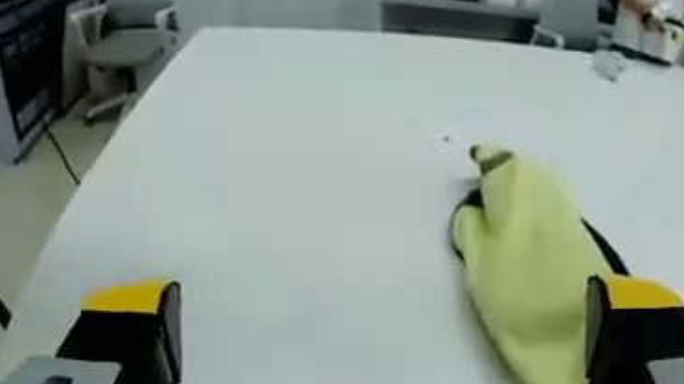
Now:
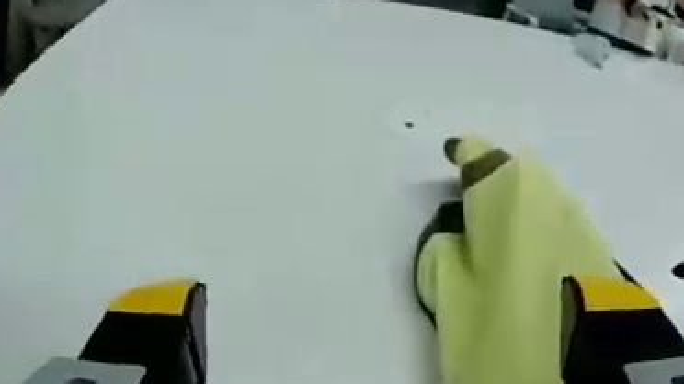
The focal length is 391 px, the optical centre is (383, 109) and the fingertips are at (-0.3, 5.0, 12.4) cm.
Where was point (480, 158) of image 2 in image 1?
[491, 158]
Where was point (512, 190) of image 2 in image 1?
[513, 175]
